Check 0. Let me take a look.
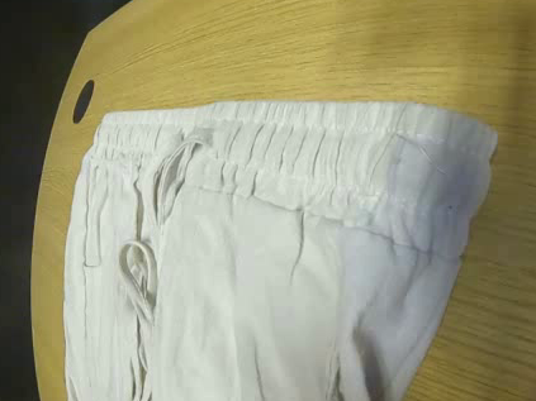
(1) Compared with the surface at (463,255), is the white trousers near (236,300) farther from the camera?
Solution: yep
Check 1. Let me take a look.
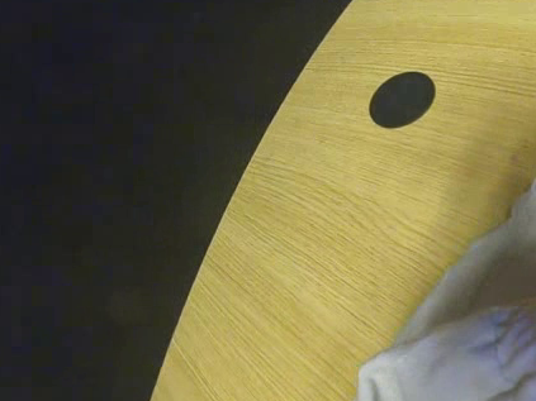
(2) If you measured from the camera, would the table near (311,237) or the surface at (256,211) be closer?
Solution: the table near (311,237)
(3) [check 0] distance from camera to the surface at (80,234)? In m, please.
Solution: 0.306m
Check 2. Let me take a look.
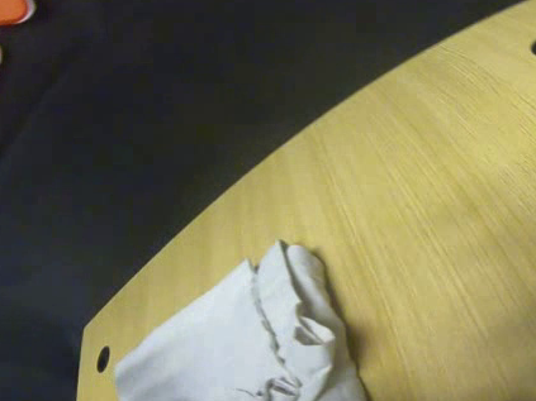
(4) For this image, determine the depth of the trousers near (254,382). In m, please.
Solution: 0.293m
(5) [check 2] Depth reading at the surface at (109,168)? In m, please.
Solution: 0.559m
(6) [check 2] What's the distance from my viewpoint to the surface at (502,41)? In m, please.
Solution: 0.419m
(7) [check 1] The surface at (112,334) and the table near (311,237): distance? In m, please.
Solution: 0.241m
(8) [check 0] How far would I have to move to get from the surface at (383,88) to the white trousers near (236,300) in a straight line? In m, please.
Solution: 0.110m
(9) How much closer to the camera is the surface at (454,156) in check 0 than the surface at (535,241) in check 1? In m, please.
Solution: 0.062m
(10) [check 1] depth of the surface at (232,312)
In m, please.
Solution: 0.348m
